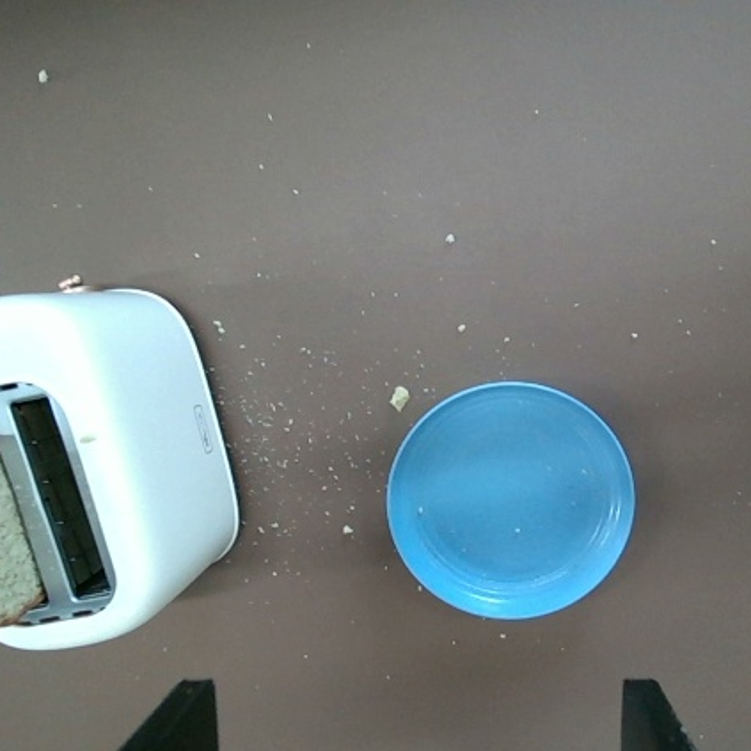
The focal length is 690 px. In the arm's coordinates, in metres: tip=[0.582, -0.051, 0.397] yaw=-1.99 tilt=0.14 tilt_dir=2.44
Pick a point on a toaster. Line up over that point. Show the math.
Toaster: at (82, 380)
Spot straight below the gripper: (472, 402)
Offset right in the image ≈ -0.222 m
Offset up in the image ≈ 0.042 m
Image right, in the arm's axes = (cos(yaw), sin(yaw)) = (cos(-1.99), sin(-1.99)) = (-0.407, -0.913)
Image up, in the arm's axes = (-sin(yaw), cos(yaw)) = (0.913, -0.407)
Move = offset right × image right + offset up × image up = -0.222 × (-0.407, -0.913) + 0.042 × (0.913, -0.407) = (0.129, 0.186) m
New position = tip + move = (0.582, -0.051) + (0.129, 0.186) = (0.711, 0.135) m
Length of the move = √(0.129² + 0.186²) = 0.226 m
Already lined up (within 0.02 m)? 0.226 ≥ 0.02, so no
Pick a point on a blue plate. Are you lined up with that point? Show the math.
Blue plate: at (508, 480)
Spot straight below the gripper: (472, 402)
Offset right in the image ≈ 0.028 m
Offset up in the image ≈ -0.066 m
Image right, in the arm's axes = (cos(yaw), sin(yaw)) = (cos(-1.99), sin(-1.99)) = (-0.407, -0.913)
Image up, in the arm's axes = (-sin(yaw), cos(yaw)) = (0.913, -0.407)
Move = offset right × image right + offset up × image up = 0.028 × (-0.407, -0.913) + (-0.066) × (0.913, -0.407) = (-0.072, 0.001) m
New position = tip + move = (0.582, -0.051) + (-0.072, 0.001) = (0.510, -0.050) m
Length of the move = √((-0.072)² + 0.001²) = 0.072 m
Lined up (within 0.02 m)? 0.072 ≥ 0.02, so no
